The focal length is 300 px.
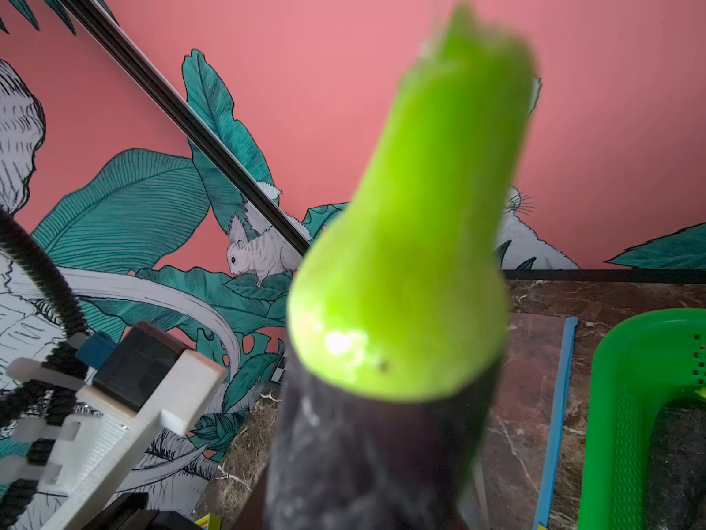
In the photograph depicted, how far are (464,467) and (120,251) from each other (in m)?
0.700

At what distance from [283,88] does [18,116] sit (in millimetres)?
440

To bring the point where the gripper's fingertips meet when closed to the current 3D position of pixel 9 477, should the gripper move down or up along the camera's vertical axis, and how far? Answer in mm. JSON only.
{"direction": "down", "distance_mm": 25}

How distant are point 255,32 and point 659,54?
0.474 m

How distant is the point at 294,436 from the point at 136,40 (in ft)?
2.551

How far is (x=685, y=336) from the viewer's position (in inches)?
10.87

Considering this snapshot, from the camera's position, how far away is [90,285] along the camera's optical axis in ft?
1.760

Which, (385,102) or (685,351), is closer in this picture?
(685,351)

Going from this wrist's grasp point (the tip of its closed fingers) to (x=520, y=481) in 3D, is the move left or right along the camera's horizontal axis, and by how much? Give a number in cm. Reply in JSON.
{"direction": "right", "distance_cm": 4.2}

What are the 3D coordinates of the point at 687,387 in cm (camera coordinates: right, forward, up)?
(32.7, 29.6, -11.1)

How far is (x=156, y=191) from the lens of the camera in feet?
2.020

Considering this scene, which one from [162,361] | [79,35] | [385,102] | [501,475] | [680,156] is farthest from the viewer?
[79,35]

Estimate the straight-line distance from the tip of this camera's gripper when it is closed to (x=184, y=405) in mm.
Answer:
77

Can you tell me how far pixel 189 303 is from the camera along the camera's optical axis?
0.653 m

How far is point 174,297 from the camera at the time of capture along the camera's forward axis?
24.91 inches

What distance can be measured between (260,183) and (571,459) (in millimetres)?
732

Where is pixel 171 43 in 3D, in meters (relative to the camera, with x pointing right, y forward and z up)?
(-0.327, 0.534, 0.372)

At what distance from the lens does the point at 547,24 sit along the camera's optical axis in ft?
0.965

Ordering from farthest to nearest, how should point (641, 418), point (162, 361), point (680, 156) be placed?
point (680, 156), point (641, 418), point (162, 361)

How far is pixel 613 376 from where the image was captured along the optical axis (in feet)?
0.922

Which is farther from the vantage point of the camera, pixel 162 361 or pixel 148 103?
pixel 148 103

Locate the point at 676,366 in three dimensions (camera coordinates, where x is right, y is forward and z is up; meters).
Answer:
(0.311, 0.291, -0.091)

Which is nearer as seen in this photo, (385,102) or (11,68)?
(385,102)

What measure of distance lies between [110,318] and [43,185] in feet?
0.789

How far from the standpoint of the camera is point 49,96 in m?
0.507

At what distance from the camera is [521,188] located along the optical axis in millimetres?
427

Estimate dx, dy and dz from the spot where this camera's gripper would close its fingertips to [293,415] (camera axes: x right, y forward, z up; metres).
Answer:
(-0.013, -0.023, 0.019)
